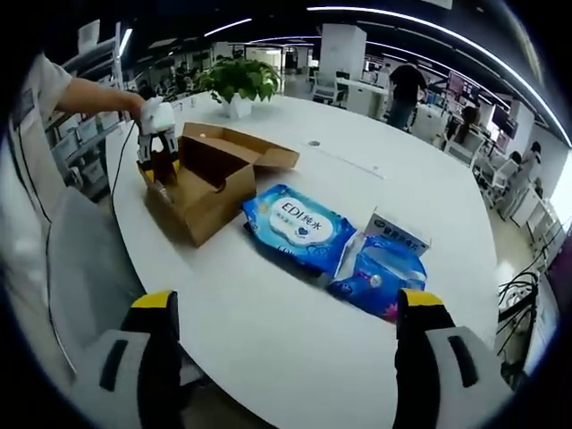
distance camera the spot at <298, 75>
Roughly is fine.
roughly 455 centimeters

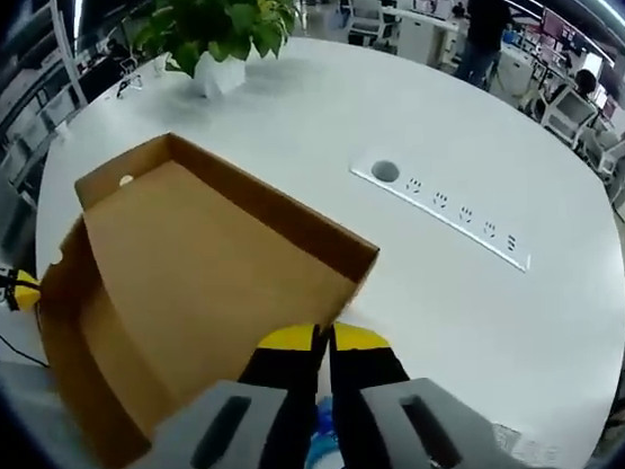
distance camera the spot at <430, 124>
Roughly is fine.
roughly 38 centimeters

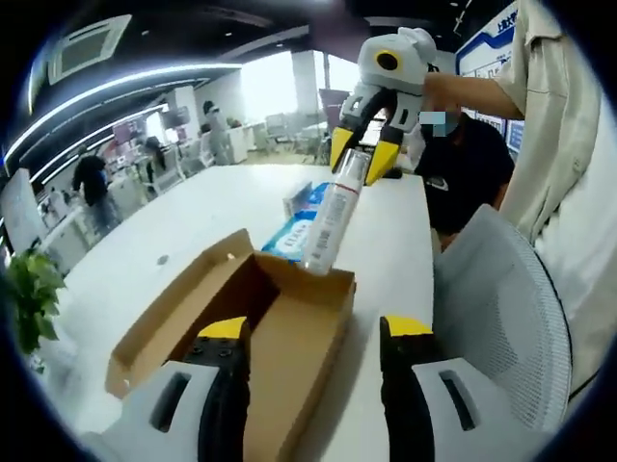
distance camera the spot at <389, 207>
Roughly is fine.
roughly 54 centimeters

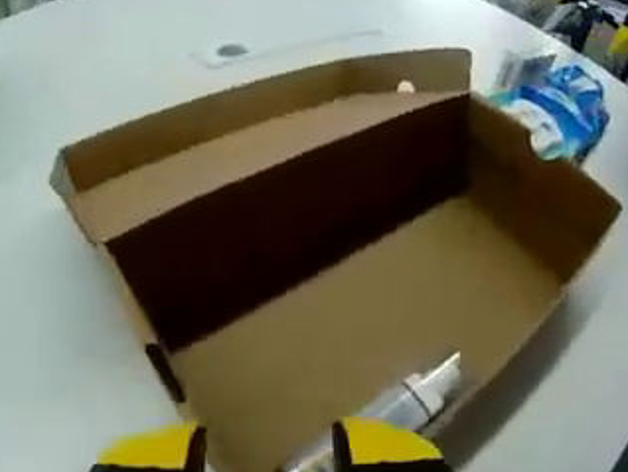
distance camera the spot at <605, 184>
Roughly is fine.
roughly 40 centimeters

